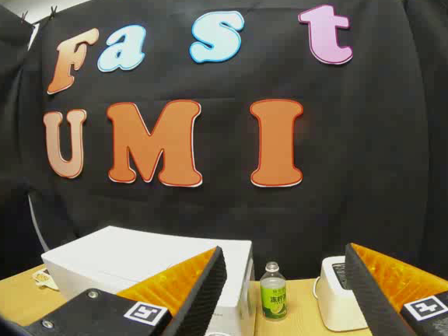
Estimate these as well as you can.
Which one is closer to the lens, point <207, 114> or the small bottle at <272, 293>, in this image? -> the small bottle at <272, 293>
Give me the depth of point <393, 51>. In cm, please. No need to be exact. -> ~66 centimeters
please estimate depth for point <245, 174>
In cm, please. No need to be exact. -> ~77 centimeters
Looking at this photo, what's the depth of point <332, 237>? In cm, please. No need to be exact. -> ~74 centimeters
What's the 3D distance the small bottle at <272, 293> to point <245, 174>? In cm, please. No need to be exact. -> ~41 centimeters
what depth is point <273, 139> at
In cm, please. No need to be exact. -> ~75 centimeters
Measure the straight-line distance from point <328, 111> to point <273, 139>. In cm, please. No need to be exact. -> ~20 centimeters
